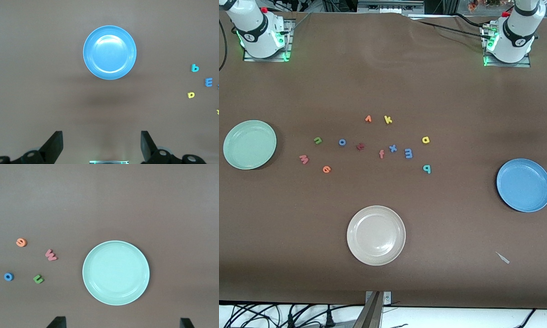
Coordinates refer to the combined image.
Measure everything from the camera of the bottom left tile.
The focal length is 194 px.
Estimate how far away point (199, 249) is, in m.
0.58
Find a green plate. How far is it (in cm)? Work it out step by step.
Pixel: (115, 273)
Opposite edges: (82, 272), (149, 272)
Size in the image = 149 − 82 = 67 px
True size ≈ 20.0 cm
Depth = focal length × true size ÷ size in the image = 194 × 20.0 ÷ 67 = 57.9 cm
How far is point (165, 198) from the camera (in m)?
0.56
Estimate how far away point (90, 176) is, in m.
0.55
